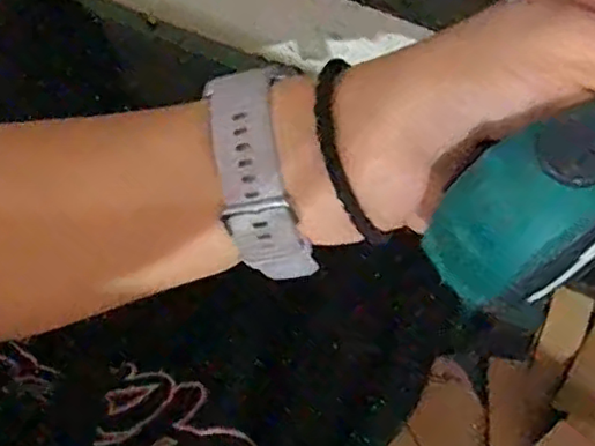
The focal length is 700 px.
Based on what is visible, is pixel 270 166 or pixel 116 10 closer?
pixel 270 166

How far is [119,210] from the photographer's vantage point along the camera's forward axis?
24.3cm

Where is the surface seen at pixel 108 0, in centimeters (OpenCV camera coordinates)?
(-14.8, -17.4, 52.6)

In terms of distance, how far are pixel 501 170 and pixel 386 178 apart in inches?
1.41

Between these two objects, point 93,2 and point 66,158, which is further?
point 93,2

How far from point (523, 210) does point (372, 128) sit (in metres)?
0.047

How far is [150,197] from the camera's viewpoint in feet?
0.785

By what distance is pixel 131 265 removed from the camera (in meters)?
0.242

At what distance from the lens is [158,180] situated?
23.8 cm

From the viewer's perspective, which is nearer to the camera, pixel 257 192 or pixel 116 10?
pixel 257 192

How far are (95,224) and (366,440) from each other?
1.042 feet

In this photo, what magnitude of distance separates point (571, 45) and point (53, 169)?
17.2 centimetres

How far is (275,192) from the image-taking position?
0.734 ft

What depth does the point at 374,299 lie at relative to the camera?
0.510 metres

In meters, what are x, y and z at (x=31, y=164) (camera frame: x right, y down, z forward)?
(-0.098, -0.021, 0.249)

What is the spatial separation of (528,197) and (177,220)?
0.110m

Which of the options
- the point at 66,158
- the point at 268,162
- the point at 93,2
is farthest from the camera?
the point at 93,2

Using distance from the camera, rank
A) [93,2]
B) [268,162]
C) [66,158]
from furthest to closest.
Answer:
[93,2] > [66,158] > [268,162]

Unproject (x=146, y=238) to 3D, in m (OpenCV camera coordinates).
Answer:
(-0.053, 0.005, 0.240)

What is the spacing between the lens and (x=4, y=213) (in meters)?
0.252

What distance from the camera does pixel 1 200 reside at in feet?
0.822

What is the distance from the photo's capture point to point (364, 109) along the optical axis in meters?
0.209
